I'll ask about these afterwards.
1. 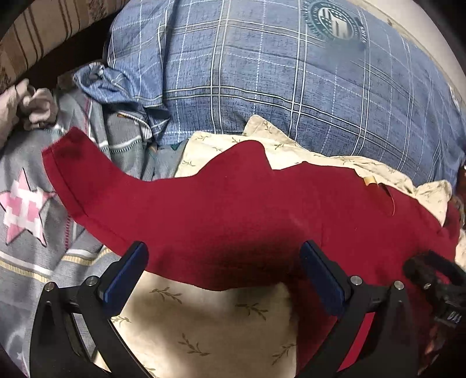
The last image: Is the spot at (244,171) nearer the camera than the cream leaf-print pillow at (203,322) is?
No
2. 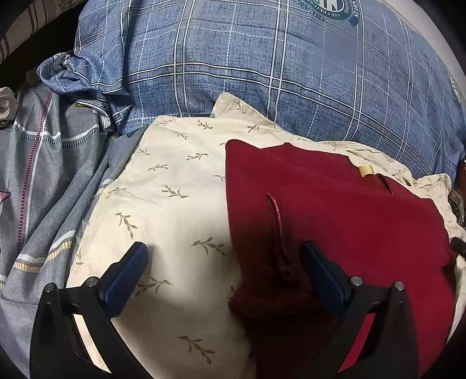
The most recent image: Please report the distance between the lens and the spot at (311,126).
25.3 centimetres
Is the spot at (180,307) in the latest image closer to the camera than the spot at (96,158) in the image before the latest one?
Yes
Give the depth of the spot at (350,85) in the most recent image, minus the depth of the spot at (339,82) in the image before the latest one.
-3.8 centimetres
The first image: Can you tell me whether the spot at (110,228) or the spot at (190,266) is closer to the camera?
The spot at (190,266)
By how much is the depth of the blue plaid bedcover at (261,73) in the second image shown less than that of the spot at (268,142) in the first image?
6.7 centimetres
